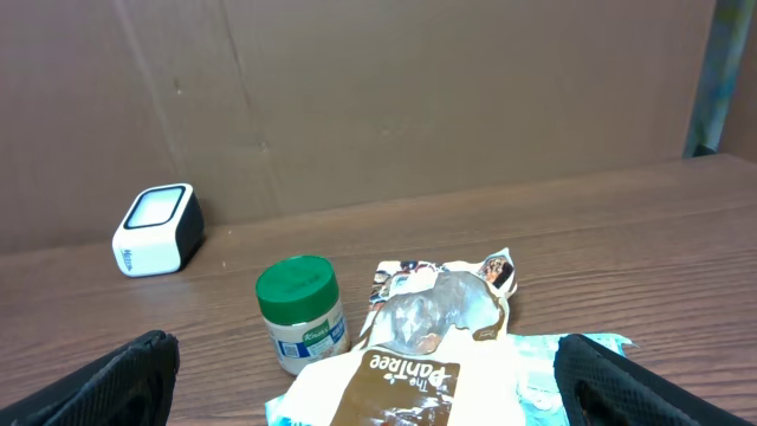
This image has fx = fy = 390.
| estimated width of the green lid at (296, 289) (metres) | 0.06 |
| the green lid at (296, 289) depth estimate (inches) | 12 |
